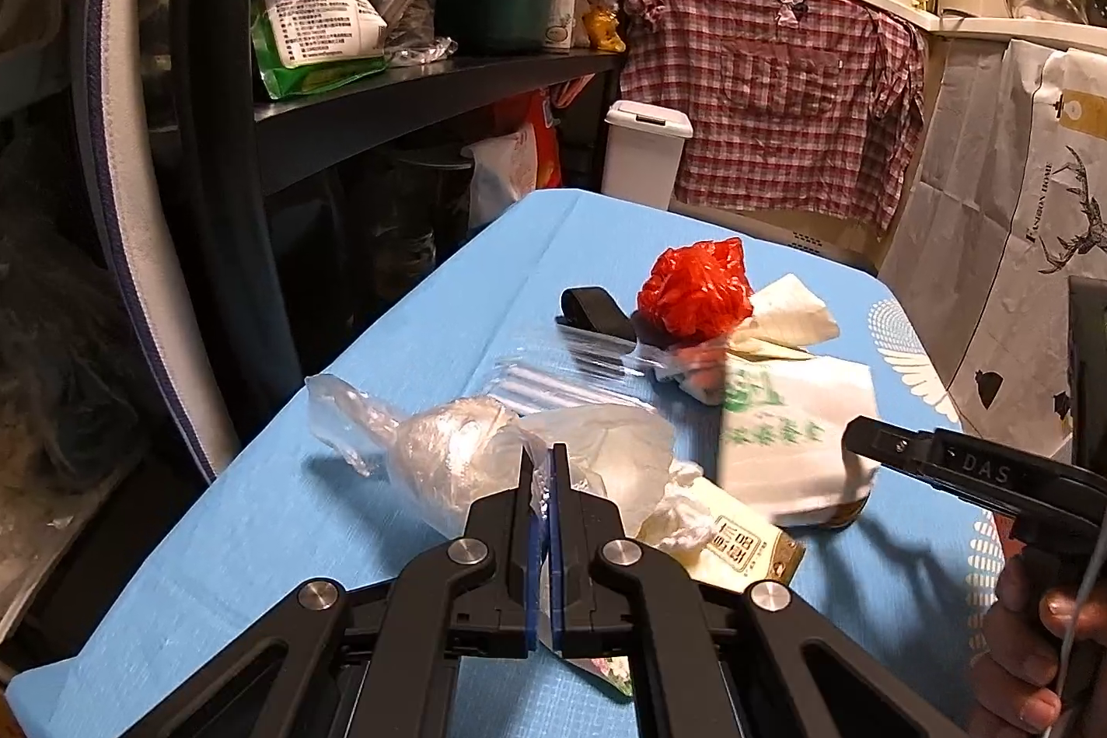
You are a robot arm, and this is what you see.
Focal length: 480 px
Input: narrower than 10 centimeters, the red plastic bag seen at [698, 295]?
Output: yes
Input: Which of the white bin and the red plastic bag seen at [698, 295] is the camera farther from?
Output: the white bin
